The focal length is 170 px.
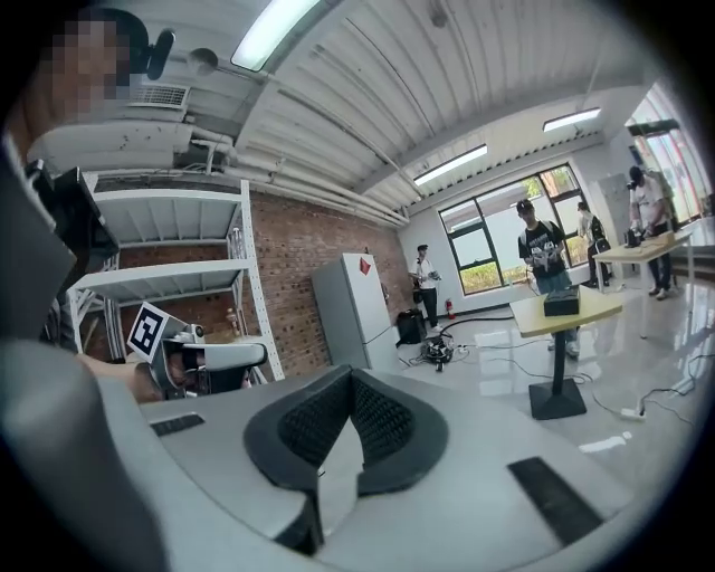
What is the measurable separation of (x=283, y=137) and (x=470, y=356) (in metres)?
3.16

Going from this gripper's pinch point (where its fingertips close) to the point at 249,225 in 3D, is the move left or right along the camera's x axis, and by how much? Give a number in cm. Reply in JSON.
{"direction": "left", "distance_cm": 58.8}

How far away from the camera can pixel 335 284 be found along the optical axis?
155.0cm

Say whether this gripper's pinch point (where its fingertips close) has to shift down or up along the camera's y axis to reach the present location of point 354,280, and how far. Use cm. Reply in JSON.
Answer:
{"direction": "up", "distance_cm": 9.6}

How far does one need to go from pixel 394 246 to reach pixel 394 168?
72.21 inches

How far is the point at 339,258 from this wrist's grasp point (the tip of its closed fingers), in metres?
1.42

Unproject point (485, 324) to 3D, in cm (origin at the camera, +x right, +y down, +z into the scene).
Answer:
(215.9, 64.1, 234.5)

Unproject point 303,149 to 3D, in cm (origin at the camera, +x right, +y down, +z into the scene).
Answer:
(-58.0, -154.7, 155.9)

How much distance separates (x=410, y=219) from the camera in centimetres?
385.6

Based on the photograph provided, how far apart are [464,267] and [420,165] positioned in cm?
231.9

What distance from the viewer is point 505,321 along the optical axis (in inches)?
83.88

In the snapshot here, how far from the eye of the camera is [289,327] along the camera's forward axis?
1.55 meters

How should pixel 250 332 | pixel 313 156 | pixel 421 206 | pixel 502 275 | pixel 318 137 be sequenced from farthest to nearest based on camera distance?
pixel 421 206 > pixel 502 275 > pixel 313 156 > pixel 318 137 > pixel 250 332

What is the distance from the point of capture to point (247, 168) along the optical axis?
1261mm

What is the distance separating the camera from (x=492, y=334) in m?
1.93

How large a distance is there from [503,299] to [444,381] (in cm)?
262.7

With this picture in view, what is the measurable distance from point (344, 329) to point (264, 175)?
170.2 centimetres

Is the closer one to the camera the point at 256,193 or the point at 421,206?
the point at 256,193

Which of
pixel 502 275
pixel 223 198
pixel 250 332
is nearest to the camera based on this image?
pixel 223 198

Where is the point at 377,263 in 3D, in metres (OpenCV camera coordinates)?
(0.399, -0.404, 2.967)

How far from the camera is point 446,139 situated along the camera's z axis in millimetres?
1573

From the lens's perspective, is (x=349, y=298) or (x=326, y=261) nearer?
(x=349, y=298)

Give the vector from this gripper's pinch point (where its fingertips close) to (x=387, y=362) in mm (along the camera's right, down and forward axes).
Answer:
(331, 714, 1478)

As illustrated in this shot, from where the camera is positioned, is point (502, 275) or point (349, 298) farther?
point (502, 275)

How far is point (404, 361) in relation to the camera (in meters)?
2.10

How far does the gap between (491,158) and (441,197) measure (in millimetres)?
1282

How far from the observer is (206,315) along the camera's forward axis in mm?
1022
